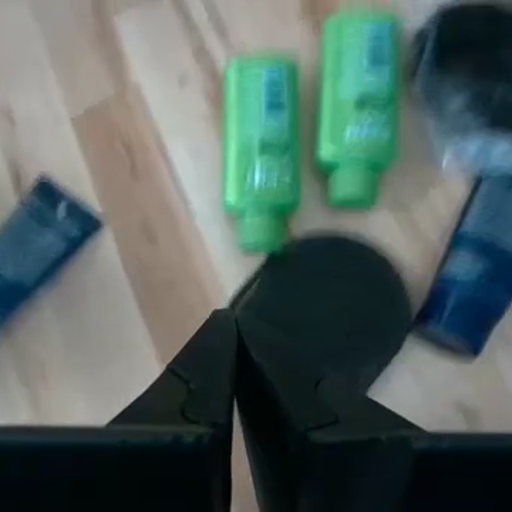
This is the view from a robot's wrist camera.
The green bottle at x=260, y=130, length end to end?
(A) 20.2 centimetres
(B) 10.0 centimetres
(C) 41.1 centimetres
(B)
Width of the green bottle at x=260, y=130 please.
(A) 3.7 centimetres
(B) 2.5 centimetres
(A)
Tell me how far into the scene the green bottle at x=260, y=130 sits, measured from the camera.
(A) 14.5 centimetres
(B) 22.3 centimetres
(B)
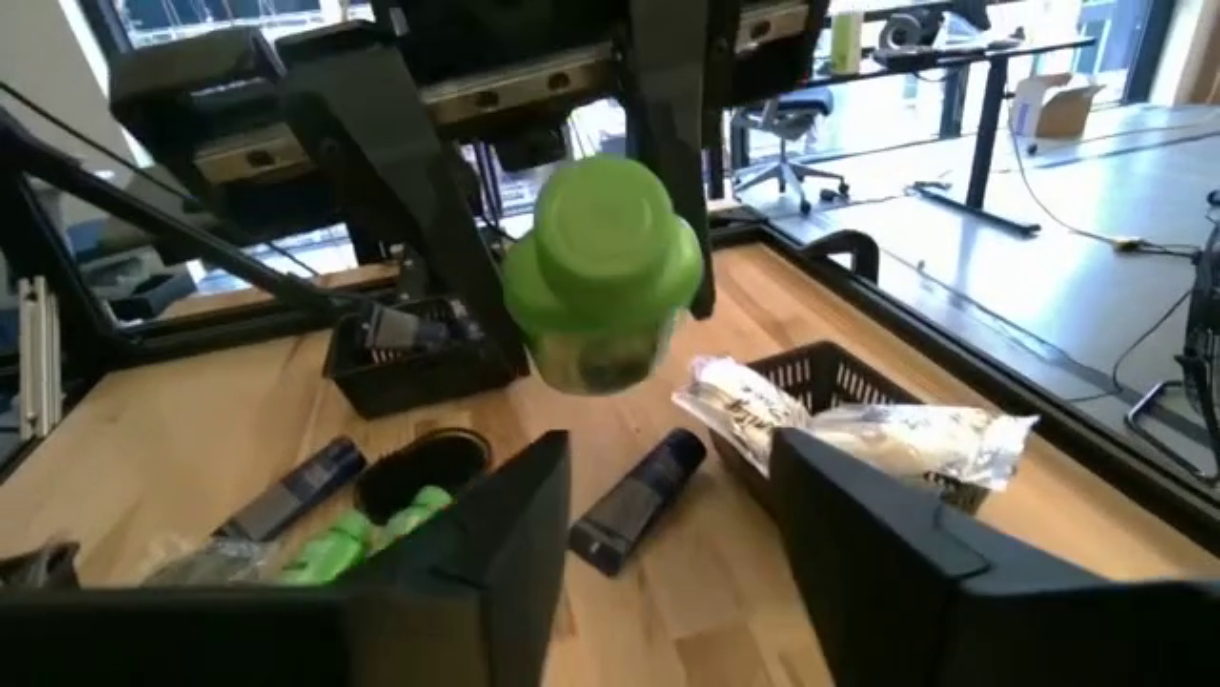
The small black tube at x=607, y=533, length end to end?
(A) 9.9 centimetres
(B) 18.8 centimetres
(A)
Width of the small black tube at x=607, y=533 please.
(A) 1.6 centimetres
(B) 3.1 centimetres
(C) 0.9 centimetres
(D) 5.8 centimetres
(B)
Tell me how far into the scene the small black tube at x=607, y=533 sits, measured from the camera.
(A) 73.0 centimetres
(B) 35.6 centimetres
(B)
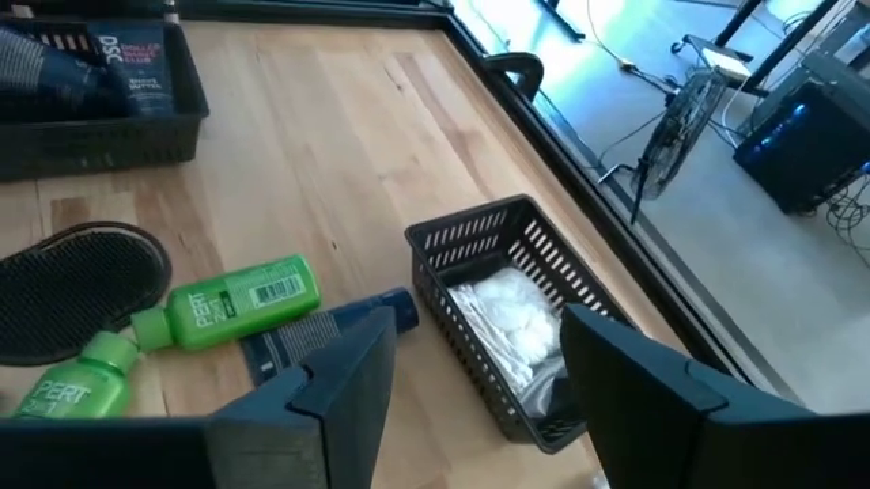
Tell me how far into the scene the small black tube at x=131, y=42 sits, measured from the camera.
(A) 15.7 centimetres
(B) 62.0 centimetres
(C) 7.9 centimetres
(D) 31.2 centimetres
(D)
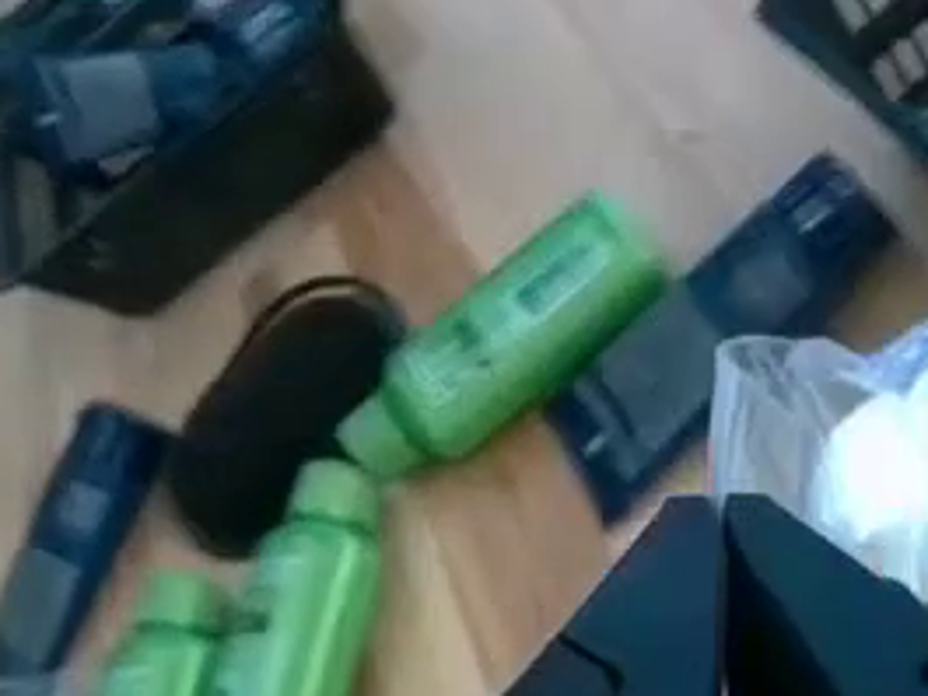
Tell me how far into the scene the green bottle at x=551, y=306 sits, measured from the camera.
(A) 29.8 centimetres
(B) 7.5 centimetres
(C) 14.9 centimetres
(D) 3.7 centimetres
(A)
